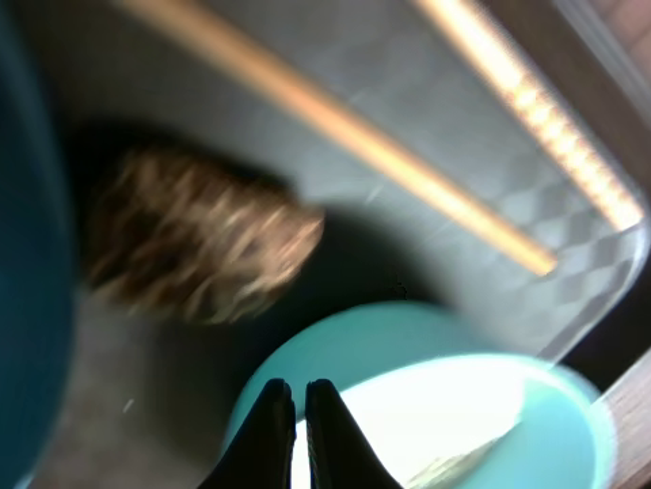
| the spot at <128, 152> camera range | 0.109 m. |
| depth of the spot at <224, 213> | 0.098 m. |
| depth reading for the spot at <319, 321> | 0.145 m. |
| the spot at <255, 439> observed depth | 0.066 m. |
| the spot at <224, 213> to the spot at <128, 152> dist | 0.034 m. |
